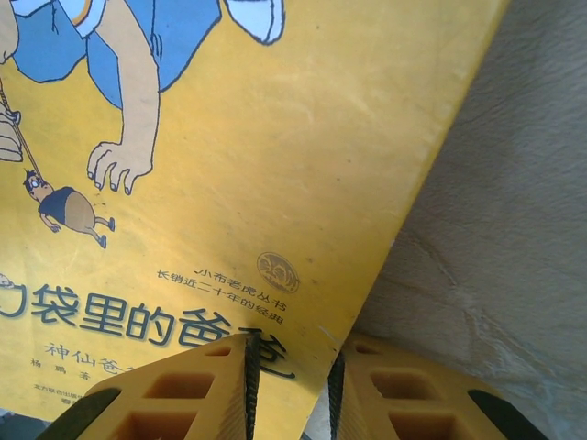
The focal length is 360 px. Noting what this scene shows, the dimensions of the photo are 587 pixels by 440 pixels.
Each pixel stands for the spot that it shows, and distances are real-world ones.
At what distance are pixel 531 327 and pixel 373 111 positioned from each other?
4.7cm

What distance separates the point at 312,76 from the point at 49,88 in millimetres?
55

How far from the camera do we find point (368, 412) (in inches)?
2.27

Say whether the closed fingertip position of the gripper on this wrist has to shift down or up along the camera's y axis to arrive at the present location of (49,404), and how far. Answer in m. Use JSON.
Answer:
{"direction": "down", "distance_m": 0.033}

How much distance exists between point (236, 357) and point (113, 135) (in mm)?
52

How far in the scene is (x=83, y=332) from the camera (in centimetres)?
10.9

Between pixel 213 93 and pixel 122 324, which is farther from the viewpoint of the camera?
pixel 122 324

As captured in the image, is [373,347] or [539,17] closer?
[539,17]

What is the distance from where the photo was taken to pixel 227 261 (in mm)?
78

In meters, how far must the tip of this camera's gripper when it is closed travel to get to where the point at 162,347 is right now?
0.04

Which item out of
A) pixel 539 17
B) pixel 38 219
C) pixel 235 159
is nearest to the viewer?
pixel 539 17

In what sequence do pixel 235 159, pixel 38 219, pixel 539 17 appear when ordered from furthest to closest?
pixel 38 219, pixel 235 159, pixel 539 17

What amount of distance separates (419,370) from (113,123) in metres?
0.08

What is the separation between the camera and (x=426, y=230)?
0.07 metres

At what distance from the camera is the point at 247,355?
0.260 ft

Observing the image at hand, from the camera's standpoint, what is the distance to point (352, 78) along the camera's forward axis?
5.1cm

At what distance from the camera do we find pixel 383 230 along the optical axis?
0.200 ft

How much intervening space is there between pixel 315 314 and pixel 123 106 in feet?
0.18

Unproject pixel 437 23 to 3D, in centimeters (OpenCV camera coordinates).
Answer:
(1.9, -2.5, 4.5)

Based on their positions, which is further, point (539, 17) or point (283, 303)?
point (283, 303)

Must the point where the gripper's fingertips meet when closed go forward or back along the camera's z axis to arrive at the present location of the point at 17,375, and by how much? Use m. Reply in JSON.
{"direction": "forward", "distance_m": 0.030}

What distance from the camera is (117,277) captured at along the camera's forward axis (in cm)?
9.4

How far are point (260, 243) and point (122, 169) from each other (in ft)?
0.11

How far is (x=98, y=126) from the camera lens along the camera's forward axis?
0.07 metres

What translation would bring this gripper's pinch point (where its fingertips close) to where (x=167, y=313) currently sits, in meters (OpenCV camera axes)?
(-0.033, -0.009, 0.001)

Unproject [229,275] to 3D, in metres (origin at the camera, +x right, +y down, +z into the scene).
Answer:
(-0.014, 0.013, 0.080)

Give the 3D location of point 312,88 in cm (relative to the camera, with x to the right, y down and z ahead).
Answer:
(0.3, -1.9, 5.3)
